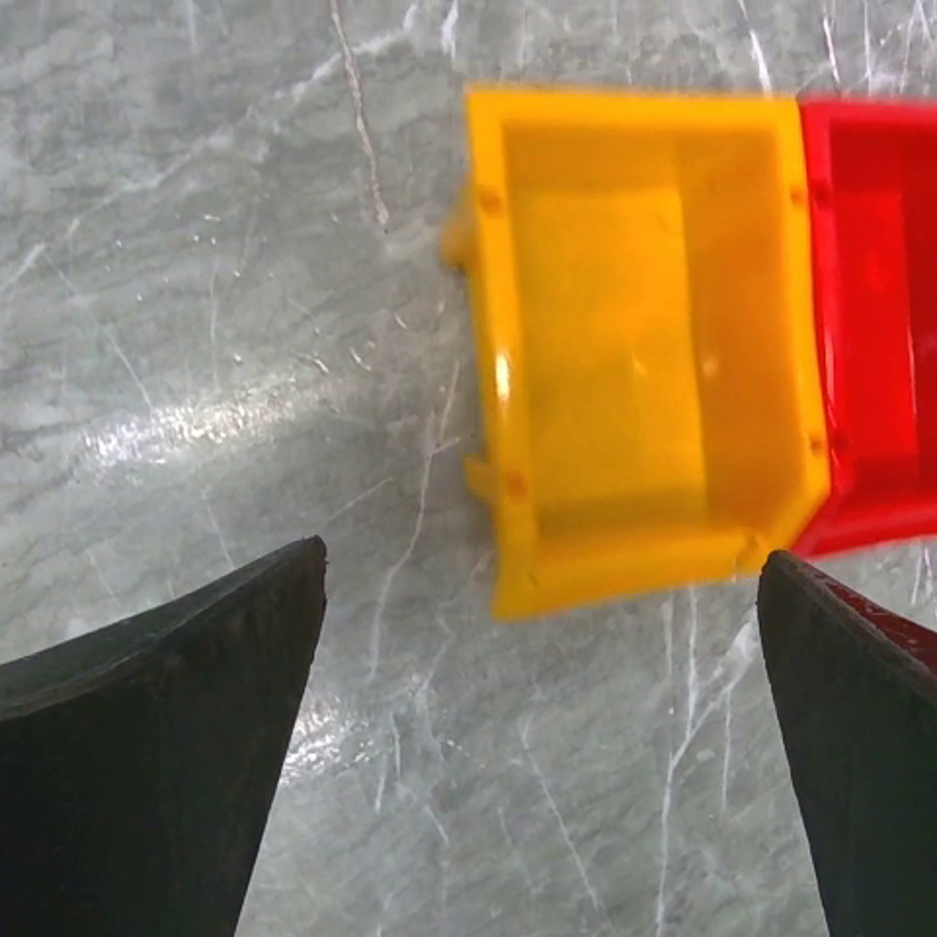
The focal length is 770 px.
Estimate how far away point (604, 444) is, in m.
0.330
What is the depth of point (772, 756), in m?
0.370
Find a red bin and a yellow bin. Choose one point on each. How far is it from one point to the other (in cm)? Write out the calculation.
Red bin: pixel (934, 200), depth ≈ 34.1 cm
Yellow bin: pixel (625, 233), depth ≈ 32.7 cm
Difference in the image plane ≈ 14.1 cm
Depth difference = 34.1 − 32.7 = 1.4 cm
Straight-line distance = √(difference in the image plane² + depth difference²) = √(14.1² + 1.4²) = 14.2 cm
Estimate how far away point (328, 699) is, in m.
0.305
